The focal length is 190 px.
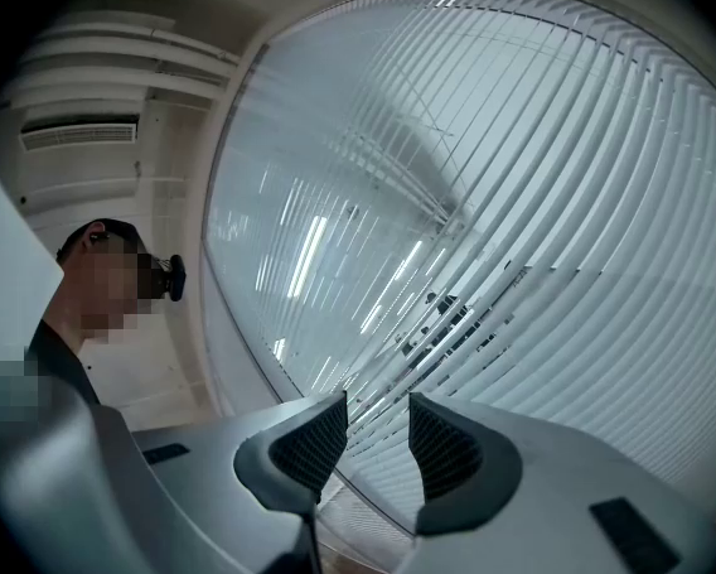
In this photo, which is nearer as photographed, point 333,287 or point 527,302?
point 527,302

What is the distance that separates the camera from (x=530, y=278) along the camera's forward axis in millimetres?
159

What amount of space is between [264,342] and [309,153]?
499 millimetres

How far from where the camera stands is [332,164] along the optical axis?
290 mm

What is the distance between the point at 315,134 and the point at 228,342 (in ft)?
2.843

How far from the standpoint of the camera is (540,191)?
0.137 metres

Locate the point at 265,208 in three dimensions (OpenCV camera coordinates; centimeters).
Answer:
(-22.4, -18.8, 42.3)

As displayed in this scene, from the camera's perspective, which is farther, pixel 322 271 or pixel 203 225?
pixel 203 225

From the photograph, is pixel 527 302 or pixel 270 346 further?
pixel 270 346

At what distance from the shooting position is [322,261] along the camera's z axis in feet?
1.095

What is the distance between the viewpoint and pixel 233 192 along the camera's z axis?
21.08 inches

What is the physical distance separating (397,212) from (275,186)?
1.018 ft

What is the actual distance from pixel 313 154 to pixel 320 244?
17.0 centimetres

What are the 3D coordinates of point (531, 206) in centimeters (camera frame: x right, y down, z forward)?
(17.8, -8.7, 14.5)

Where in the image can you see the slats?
[561, 226]

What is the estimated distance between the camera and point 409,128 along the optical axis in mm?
208

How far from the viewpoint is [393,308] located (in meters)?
0.265

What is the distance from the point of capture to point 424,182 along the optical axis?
0.700 ft
